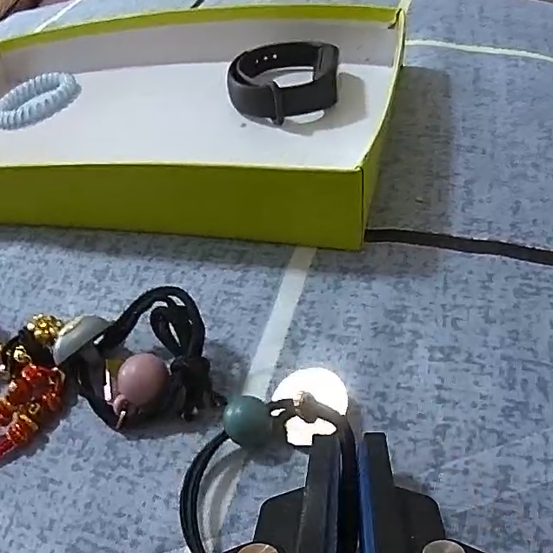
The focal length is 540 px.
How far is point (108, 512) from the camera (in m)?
0.124
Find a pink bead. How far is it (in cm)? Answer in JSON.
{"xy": [145, 377], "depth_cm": 13.6}
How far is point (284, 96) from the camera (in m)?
0.214
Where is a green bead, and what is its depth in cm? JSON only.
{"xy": [247, 421], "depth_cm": 13.1}
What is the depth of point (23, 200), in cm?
18.0
